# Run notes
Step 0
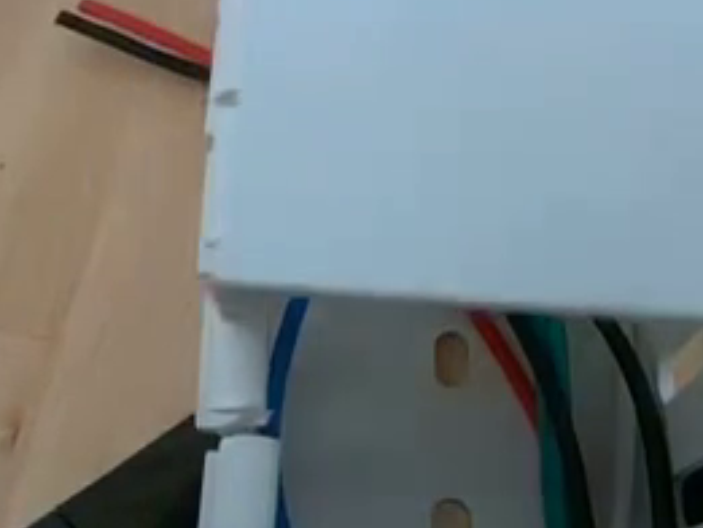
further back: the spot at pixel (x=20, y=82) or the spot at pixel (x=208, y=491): the spot at pixel (x=20, y=82)
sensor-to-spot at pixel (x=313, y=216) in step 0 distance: 7.5 cm
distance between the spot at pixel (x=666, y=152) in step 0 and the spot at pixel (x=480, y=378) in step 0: 4.7 cm
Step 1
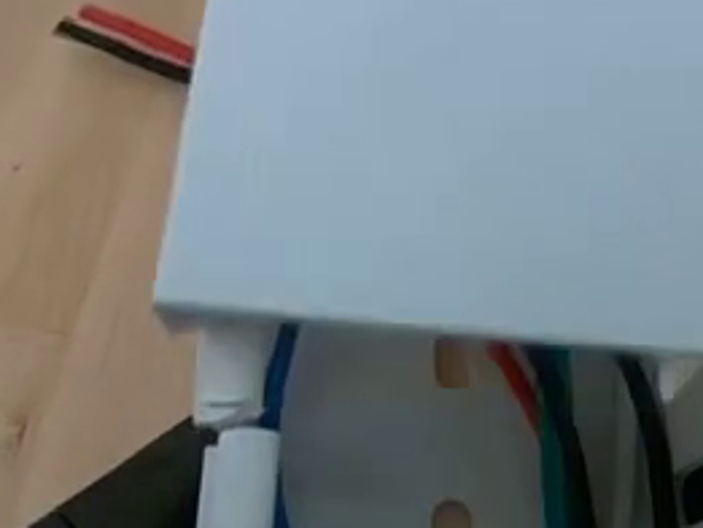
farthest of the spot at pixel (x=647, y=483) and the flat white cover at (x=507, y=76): the spot at pixel (x=647, y=483)
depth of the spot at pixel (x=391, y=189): 7.7 cm
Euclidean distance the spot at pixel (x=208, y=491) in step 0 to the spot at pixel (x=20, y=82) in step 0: 8.8 cm
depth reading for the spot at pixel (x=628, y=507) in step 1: 10.5 cm
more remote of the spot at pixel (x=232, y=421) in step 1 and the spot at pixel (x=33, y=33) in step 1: the spot at pixel (x=33, y=33) in step 1
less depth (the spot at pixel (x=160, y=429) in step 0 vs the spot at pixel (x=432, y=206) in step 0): the spot at pixel (x=432, y=206) in step 0
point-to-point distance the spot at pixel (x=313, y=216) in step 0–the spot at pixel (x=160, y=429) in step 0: 5.3 cm
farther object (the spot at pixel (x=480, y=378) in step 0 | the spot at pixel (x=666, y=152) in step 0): the spot at pixel (x=480, y=378) in step 0
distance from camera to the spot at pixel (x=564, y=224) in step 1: 7.6 cm
